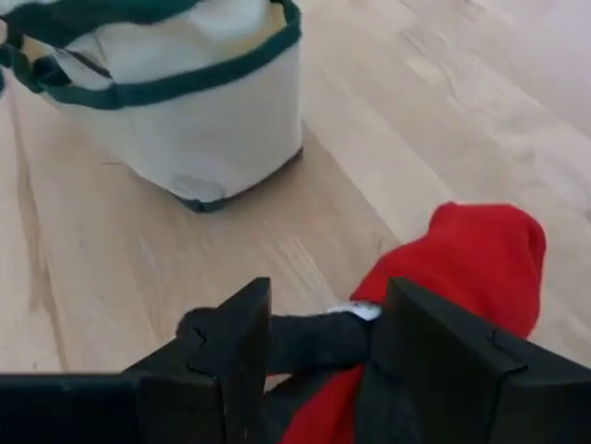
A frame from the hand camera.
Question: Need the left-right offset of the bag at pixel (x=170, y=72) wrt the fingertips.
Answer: Roughly 2.1 in to the left for the bag at pixel (x=170, y=72).

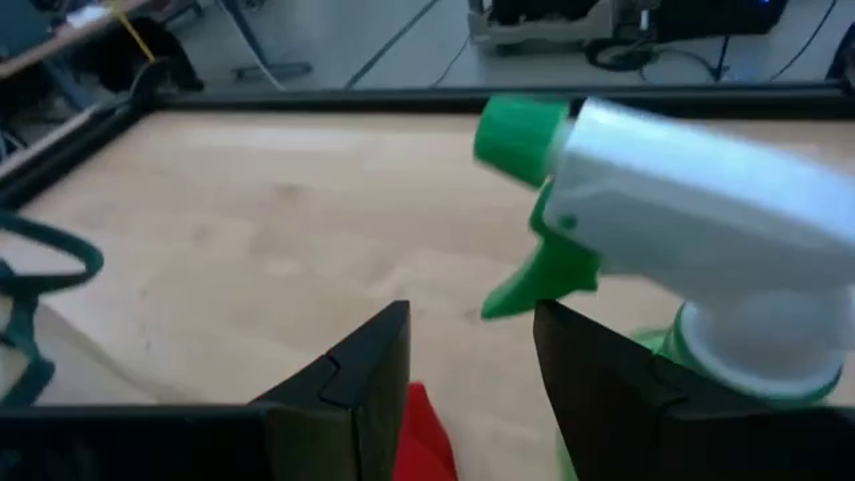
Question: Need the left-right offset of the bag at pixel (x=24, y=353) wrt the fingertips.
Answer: Roughly 6.4 in to the left for the bag at pixel (x=24, y=353).

